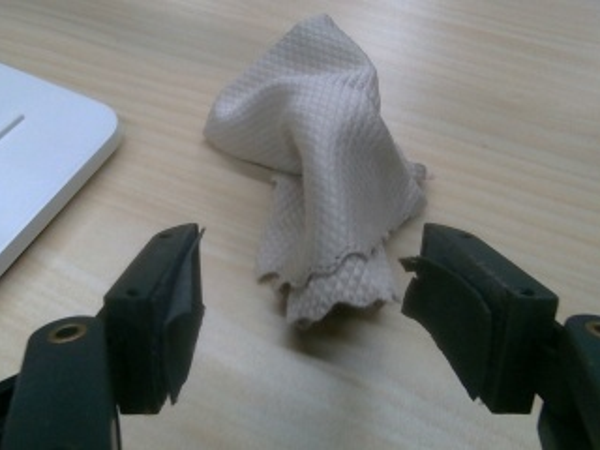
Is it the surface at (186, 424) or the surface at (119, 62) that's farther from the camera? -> the surface at (119, 62)
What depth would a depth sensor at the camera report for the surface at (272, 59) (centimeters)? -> ~17.2 centimetres
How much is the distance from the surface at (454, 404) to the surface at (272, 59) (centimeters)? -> ~14.8 centimetres
